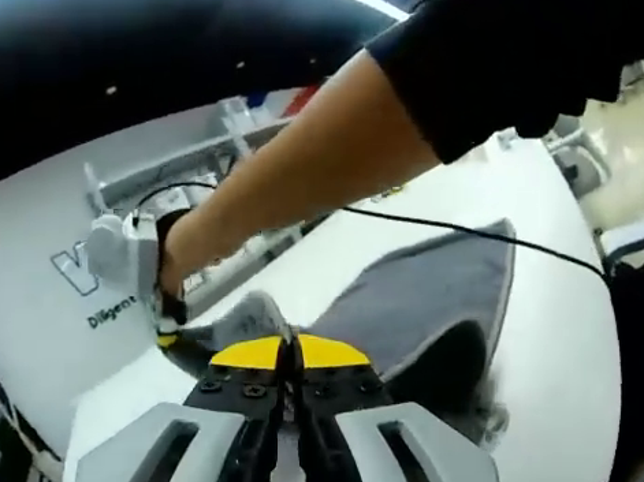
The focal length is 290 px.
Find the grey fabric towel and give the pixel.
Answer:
(428, 298)

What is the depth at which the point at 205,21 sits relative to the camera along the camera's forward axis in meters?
1.985

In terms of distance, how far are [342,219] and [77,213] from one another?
2.390 m

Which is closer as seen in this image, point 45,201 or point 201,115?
point 45,201

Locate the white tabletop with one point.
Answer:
(551,400)

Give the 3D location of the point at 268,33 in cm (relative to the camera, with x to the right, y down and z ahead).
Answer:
(-55.8, -242.7, 273.1)

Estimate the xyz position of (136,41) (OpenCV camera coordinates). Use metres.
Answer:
(-1.535, -1.671, 1.638)

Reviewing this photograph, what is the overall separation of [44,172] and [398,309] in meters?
3.092

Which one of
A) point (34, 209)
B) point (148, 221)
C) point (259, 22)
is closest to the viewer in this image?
point (148, 221)

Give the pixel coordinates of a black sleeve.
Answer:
(524, 18)

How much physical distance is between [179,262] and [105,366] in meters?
2.550

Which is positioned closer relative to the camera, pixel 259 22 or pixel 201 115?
pixel 259 22

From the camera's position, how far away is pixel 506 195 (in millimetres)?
510

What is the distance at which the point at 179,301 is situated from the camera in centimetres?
27.5

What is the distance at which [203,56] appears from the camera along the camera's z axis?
2.423m

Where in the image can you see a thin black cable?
(424, 221)

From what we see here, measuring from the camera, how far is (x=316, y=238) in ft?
4.315

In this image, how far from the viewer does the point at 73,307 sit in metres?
1.751

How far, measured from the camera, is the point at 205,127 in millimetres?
3209

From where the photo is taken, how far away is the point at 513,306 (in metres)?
0.266

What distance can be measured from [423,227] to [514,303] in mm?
405
